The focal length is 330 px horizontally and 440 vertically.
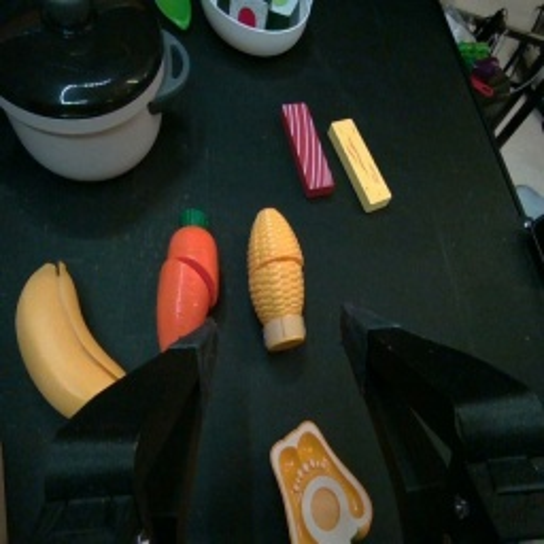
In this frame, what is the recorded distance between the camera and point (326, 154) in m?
0.313

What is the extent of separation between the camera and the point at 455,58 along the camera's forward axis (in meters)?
0.428

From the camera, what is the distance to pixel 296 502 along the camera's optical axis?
18.3 cm

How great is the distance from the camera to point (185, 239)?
212mm

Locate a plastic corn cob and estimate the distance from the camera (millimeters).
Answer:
(277, 275), 214 millimeters

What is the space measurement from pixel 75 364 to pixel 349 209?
0.224 meters

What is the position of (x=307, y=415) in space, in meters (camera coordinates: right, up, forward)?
(0.023, -0.071, 0.224)

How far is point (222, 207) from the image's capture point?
0.265 metres

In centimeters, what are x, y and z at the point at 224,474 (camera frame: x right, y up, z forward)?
(-3.0, -9.1, 20.1)

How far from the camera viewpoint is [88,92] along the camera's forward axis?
0.196 m

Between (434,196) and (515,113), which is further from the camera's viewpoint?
(515,113)

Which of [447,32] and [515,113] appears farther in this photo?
[515,113]

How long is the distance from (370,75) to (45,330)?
0.357 metres

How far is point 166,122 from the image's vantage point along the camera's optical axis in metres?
0.282

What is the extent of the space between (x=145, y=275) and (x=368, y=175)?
19.9cm

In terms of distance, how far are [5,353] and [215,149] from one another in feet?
0.597

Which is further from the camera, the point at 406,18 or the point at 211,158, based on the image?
the point at 406,18

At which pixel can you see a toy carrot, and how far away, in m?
(188, 281), 0.201 m

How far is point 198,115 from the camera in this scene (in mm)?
292
